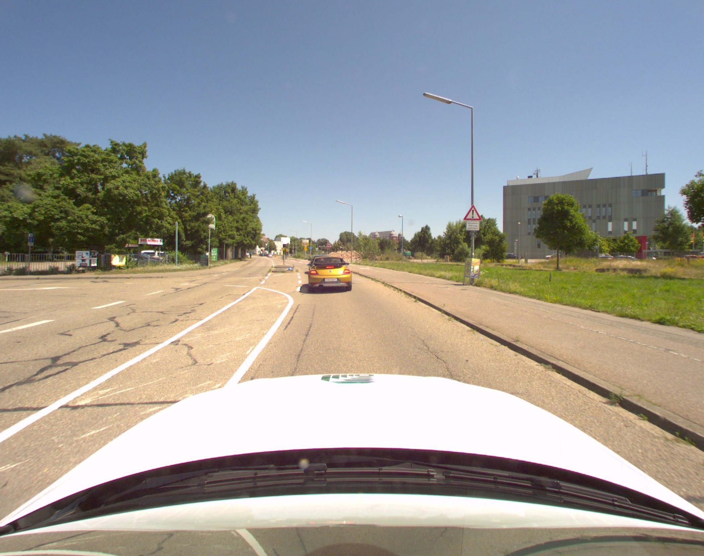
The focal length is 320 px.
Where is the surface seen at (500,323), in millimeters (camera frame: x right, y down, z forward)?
(3011, 905, 6768)

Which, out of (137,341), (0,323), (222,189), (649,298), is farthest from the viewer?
(222,189)

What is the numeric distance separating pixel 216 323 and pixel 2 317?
613cm

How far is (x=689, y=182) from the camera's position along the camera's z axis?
59.4ft

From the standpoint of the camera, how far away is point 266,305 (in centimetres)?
993

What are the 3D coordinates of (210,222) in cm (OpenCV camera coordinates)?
(-1426, -551, 3153)

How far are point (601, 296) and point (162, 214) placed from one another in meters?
29.1

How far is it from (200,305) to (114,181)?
17124 mm

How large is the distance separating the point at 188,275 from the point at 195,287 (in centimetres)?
841

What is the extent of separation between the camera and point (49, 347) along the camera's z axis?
5440 mm

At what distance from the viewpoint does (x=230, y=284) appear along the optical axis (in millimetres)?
16247

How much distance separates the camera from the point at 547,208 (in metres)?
30.1

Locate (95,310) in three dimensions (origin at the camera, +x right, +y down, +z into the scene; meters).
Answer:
(-7.50, 0.91, 9.30)

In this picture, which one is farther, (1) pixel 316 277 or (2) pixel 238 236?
(2) pixel 238 236

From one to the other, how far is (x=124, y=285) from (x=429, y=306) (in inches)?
597

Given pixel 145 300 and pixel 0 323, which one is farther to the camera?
pixel 145 300

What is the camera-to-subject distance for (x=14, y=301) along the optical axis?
1088cm

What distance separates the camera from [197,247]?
1212 inches

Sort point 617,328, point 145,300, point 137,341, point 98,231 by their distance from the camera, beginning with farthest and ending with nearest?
point 98,231 > point 145,300 > point 617,328 > point 137,341

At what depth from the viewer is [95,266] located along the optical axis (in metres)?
21.6

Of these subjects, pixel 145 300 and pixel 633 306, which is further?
pixel 145 300

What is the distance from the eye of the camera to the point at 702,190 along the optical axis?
17.9 m

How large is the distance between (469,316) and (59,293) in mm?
15617
